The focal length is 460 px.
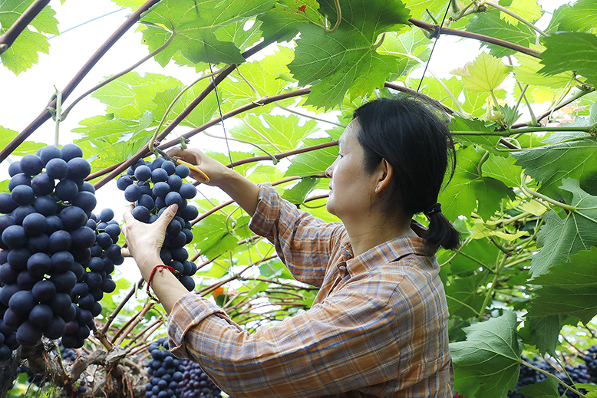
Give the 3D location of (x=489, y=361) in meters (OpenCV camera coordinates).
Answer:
(0.77, 0.66, 1.85)

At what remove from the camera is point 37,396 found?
1433 mm

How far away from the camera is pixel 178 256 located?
1.09 m

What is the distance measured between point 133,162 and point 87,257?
0.29 metres

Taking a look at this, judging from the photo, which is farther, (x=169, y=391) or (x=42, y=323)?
(x=169, y=391)

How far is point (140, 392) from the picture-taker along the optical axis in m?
2.06

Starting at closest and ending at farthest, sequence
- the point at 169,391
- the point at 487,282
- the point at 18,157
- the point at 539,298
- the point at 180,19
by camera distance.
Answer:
the point at 180,19 → the point at 539,298 → the point at 18,157 → the point at 169,391 → the point at 487,282

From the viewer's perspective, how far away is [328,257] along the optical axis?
1495 mm

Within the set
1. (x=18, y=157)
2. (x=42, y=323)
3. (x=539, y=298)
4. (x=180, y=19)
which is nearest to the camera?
(x=42, y=323)

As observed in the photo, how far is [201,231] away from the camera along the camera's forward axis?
1.79 metres

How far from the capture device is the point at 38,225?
818 mm

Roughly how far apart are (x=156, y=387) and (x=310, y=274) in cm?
103

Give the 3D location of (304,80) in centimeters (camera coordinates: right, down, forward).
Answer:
(2, -31, 122)

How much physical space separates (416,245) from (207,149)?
1.06 m

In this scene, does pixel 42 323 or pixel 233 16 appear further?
pixel 233 16

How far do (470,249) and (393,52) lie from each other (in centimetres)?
113

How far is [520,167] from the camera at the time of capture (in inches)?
61.9

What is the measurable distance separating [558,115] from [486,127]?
2.80 feet

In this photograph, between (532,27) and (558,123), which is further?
(558,123)

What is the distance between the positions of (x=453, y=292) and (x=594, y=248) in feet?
3.71

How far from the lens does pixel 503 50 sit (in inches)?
55.3

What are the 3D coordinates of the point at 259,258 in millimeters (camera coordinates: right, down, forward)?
(-226, 350, 2686)

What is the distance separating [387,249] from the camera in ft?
3.77
